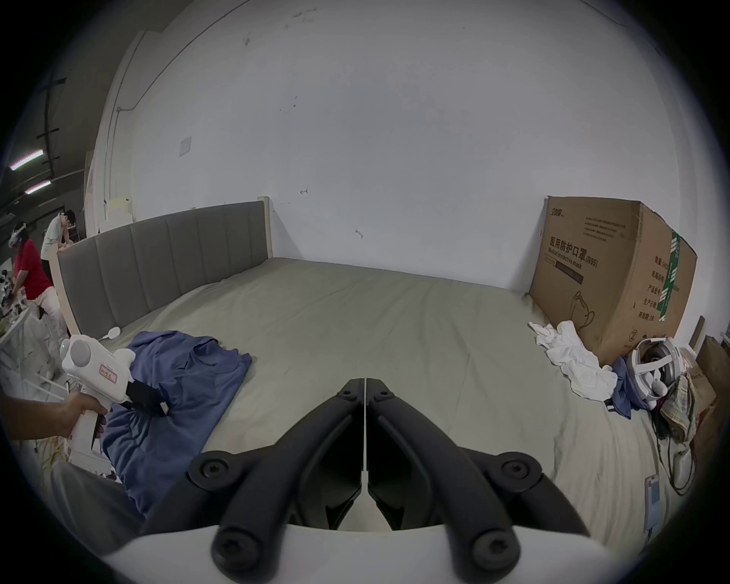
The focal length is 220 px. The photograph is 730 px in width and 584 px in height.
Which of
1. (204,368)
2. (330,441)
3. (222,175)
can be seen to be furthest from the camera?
(222,175)

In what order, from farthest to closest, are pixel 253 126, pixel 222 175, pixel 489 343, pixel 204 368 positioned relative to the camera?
pixel 222 175 → pixel 253 126 → pixel 489 343 → pixel 204 368

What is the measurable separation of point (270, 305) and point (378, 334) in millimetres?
384

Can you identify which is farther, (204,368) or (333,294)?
(333,294)

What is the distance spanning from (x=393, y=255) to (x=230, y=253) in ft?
2.76

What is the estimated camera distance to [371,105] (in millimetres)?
809

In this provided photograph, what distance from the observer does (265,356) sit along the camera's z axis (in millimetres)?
456

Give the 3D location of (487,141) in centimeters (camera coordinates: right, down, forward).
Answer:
(56.3, -69.0, 72.5)

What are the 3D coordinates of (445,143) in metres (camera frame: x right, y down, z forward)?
(0.368, -0.682, 0.797)

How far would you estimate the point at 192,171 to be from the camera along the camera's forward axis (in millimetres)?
1272

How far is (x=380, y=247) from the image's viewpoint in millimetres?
1090

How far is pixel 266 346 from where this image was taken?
491 millimetres

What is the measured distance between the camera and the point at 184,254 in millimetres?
703

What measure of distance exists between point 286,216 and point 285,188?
16.6 cm

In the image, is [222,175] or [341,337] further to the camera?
[222,175]

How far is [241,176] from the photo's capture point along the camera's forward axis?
116.8 cm

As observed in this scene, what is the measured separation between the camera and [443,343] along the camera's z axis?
0.53 meters

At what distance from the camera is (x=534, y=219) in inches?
30.99

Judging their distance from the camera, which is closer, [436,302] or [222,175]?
[436,302]

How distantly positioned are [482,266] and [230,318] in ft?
3.56

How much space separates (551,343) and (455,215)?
686 mm

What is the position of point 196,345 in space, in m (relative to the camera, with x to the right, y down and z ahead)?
(-0.422, 0.132, 0.425)

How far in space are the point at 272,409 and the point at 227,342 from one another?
0.856ft
